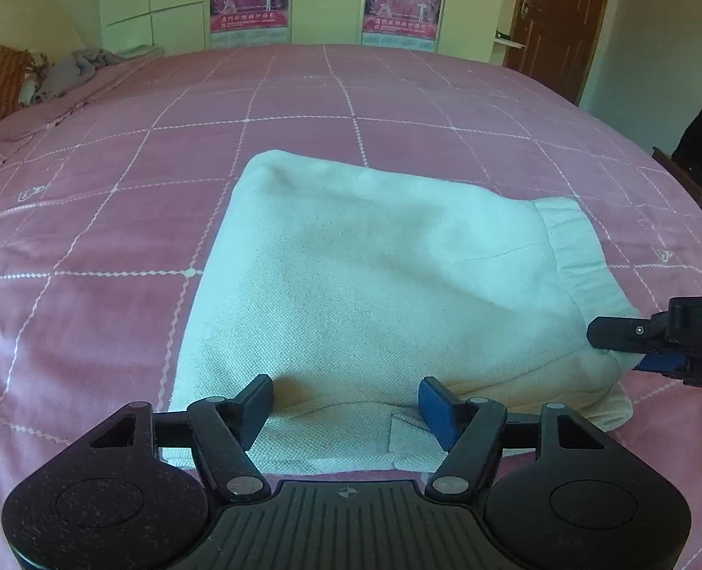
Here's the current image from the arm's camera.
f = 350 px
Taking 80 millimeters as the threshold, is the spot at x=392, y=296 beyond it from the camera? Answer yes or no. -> Yes.
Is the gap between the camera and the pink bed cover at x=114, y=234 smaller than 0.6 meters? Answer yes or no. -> Yes.
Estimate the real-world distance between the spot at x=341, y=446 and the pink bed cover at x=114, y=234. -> I get 29.5 centimeters.
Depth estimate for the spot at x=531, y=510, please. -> Its depth is about 4.8 centimeters.
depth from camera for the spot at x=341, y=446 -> It's roughly 14.1 centimeters from the lens.
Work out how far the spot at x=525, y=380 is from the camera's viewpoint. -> Roughly 16.6 centimeters from the viewpoint.
